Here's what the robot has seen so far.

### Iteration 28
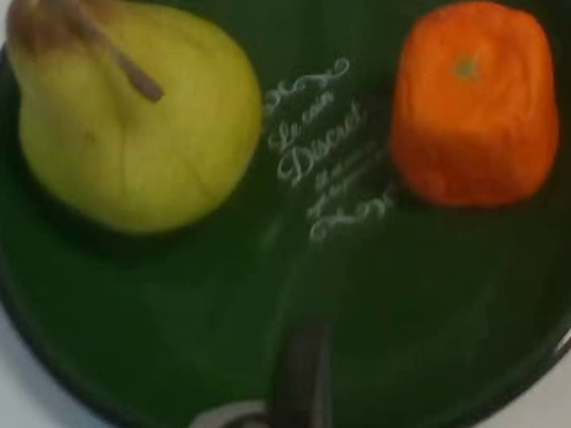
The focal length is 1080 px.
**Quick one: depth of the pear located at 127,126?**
32.4cm

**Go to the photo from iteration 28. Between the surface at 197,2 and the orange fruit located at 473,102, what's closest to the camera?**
the orange fruit located at 473,102


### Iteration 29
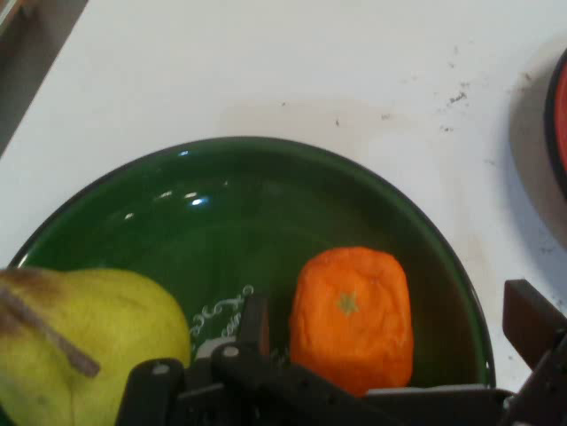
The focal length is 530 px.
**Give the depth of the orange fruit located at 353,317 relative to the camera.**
21.4cm

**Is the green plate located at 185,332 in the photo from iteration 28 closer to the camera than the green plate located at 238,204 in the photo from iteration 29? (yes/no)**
no

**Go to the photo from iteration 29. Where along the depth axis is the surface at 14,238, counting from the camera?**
29.1cm

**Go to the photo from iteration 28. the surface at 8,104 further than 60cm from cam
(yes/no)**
no

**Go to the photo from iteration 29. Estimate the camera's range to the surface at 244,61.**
35.2cm

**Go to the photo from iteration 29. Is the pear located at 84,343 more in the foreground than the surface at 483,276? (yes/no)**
yes

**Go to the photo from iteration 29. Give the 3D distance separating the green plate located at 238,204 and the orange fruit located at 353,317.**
10.2cm

